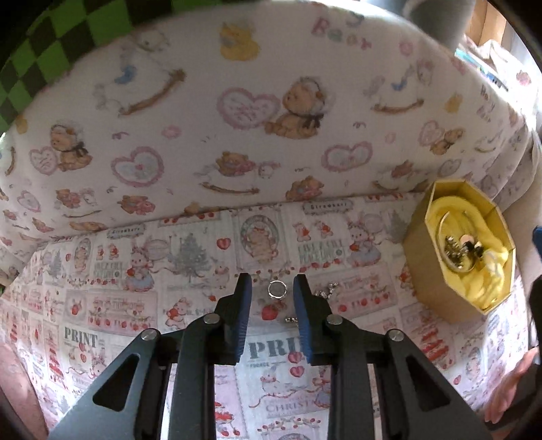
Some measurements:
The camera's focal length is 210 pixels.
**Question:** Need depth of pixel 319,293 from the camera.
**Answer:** The estimated depth of pixel 319,293 from the camera is 132 mm.

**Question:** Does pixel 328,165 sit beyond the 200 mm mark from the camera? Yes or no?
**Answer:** No

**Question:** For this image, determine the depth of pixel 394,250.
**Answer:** Looking through the camera, pixel 394,250 is about 148 mm away.

